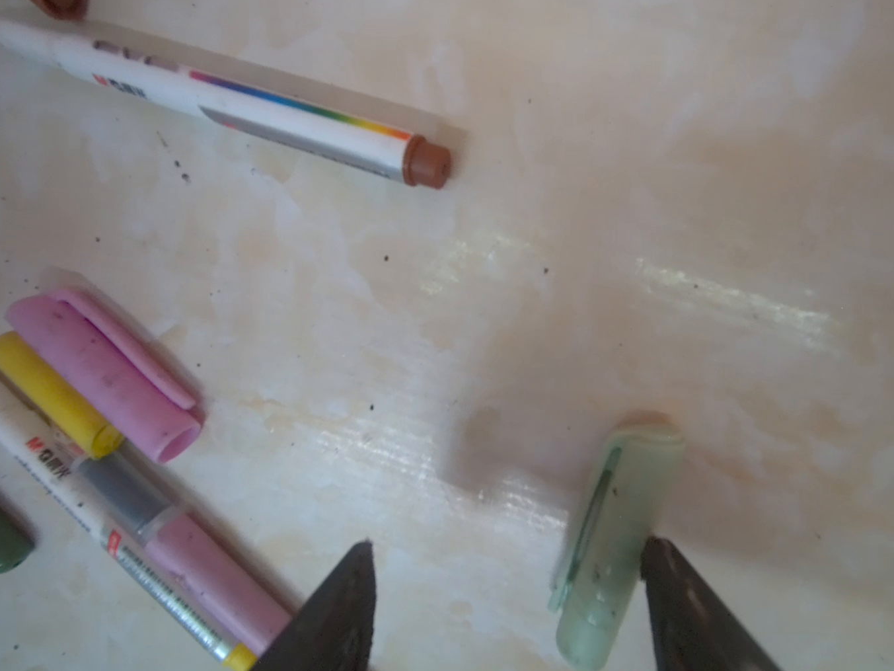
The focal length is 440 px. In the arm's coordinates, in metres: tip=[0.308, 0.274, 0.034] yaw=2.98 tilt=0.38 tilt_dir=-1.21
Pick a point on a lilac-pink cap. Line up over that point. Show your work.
Lilac-pink cap: pixel (64, 326)
Where the gripper would land: (520, 508)
Error right in the image ~ -0.124 m
Error up in the image ~ 0.043 m
Image right, in the arm's axes = (cos(yaw), sin(yaw)) = (cos(2.98), sin(2.98)) = (-0.987, 0.161)
Image up, in the arm's axes = (-sin(yaw), cos(yaw)) = (-0.161, -0.987)
Move = error right * image right + error up * image up = -0.124 * (-0.987, 0.161) + 0.043 * (-0.161, -0.987) = (0.115, -0.062) m
Goal = tip + move = (0.308, 0.274) + (0.115, -0.062) = (0.423, 0.212) m
Length of the move = sqrt(0.115**2 + (-0.062)**2) = 0.131 m
Already lined up (within 0.02 m)? 0.131 >= 0.02, so no
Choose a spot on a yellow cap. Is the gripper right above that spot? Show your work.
Yellow cap: pixel (16, 359)
Where the gripper would land: (520, 508)
Error right in the image ~ -0.141 m
Error up in the image ~ 0.034 m
Image right, in the arm's axes = (cos(yaw), sin(yaw)) = (cos(2.98), sin(2.98)) = (-0.987, 0.161)
Image up, in the arm's axes = (-sin(yaw), cos(yaw)) = (-0.161, -0.987)
Move = error right * image right + error up * image up = -0.141 * (-0.987, 0.161) + 0.034 * (-0.161, -0.987) = (0.134, -0.056) m
Goal = tip + move = (0.308, 0.274) + (0.134, -0.056) = (0.442, 0.218) m
Length of the move = sqrt(0.134**2 + (-0.056)**2) = 0.145 m
Lined up (within 0.02 m)? 0.145 >= 0.02, so no
